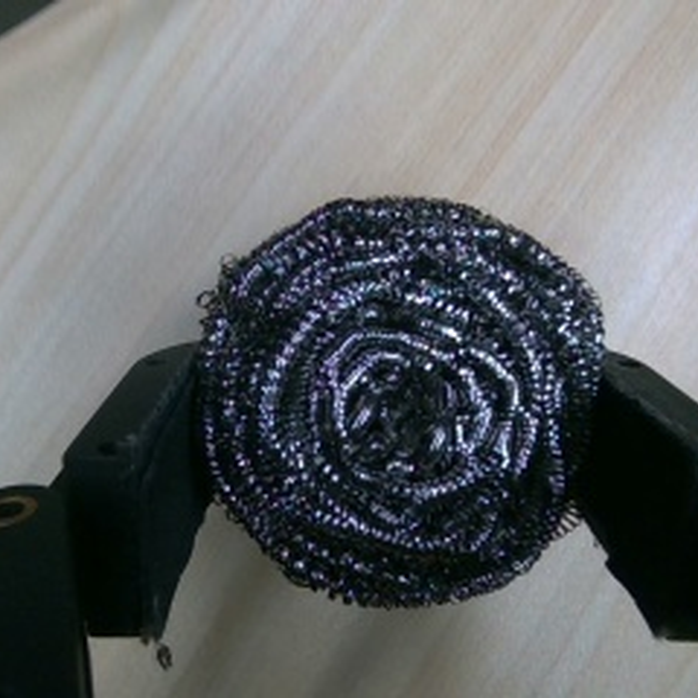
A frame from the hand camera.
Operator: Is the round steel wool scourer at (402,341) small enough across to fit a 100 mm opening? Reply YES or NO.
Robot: YES.
